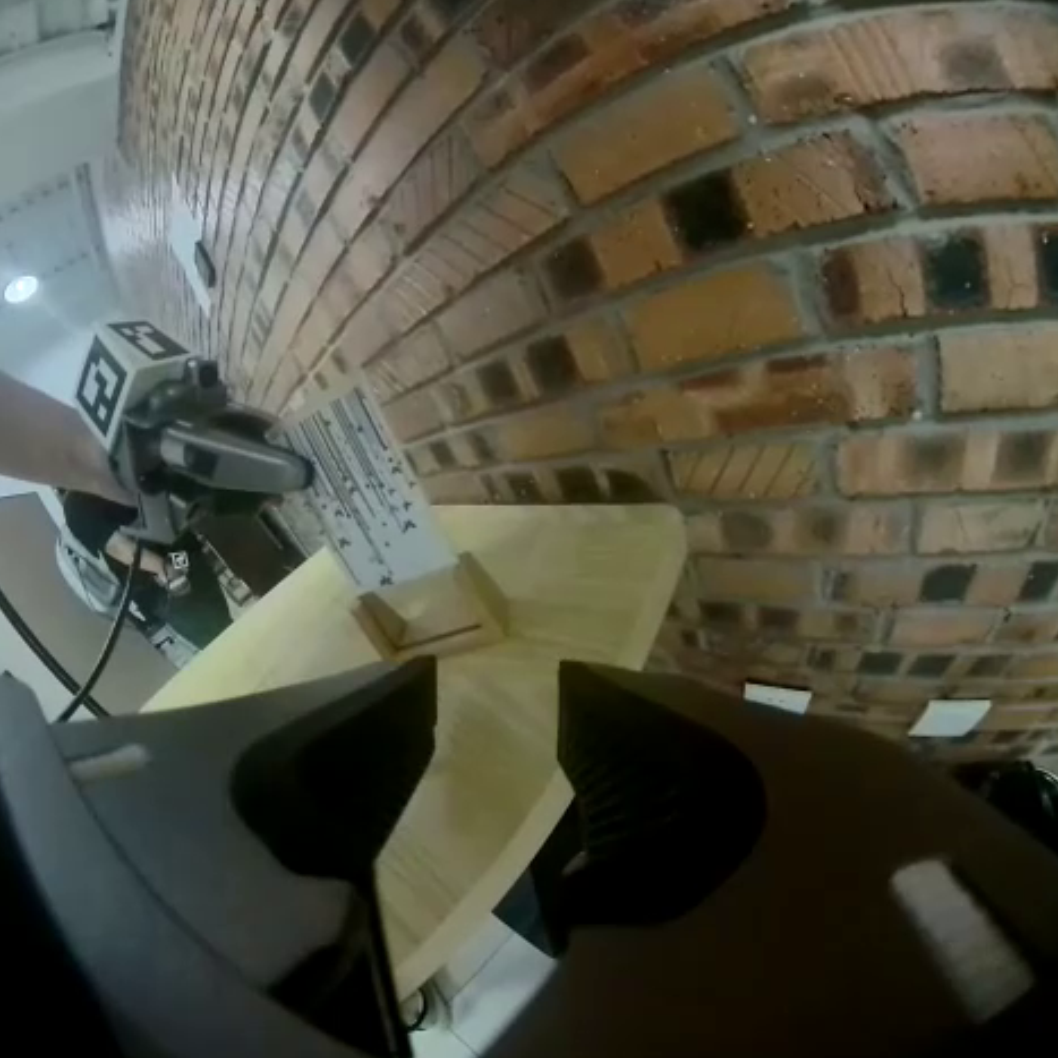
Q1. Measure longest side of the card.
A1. 13.3 cm.

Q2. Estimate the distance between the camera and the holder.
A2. 25.2 cm.

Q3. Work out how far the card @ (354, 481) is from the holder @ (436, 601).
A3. 10.9 cm.

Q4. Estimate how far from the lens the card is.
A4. 21.4 cm.

